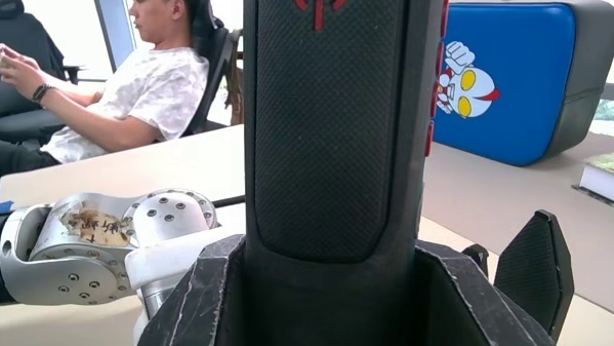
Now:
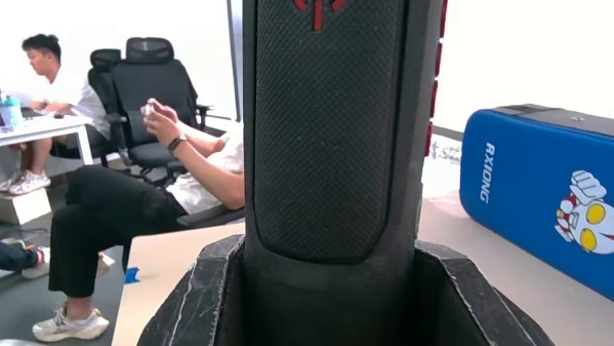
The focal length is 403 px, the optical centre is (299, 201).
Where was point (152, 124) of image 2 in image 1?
[6, 72]
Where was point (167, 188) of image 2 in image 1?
[41, 148]
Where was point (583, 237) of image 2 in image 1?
[459, 107]
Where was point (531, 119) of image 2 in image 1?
hidden
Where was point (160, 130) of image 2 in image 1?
[18, 79]
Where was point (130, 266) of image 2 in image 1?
[2, 201]
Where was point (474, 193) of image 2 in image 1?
hidden
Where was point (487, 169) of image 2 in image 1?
hidden
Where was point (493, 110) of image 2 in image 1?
hidden
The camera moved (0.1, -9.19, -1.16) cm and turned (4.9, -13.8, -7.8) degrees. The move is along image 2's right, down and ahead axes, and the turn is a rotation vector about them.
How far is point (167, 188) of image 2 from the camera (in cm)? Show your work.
In image 1: (41, 148)
Lens distortion: small
Without the rotation = (41, 148) rotated by (-4.9, 13.8, 7.8) degrees = (169, 162)
Shift in y = 162 − 188 = -26 px
Pixels from centre = 162 − 201 = -39 px
Depth = (focal length × move down − pixels from centre × move ahead) / shift = (403 × (-9.19) − (-39) × (-1.16)) / (-26) = (-3703.57 − 45.24) / (-26) = -3748.81 / (-26) = 144.2 cm
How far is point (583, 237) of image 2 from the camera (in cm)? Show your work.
In image 1: (459, 107)
Lens distortion: small
Without the rotation = (459, 107) rotated by (-4.9, 13.8, 7.8) degrees = (593, 164)
Shift in y = 164 − 237 = -73 px
Pixels from centre = 164 − 201 = -37 px
Depth = (focal length × move down − pixels from centre × move ahead) / shift = (403 × (-9.19) − (-37) × (-1.16)) / (-73) = (-3703.57 − 42.92) / (-73) = -3746.49 / (-73) = 51.3 cm
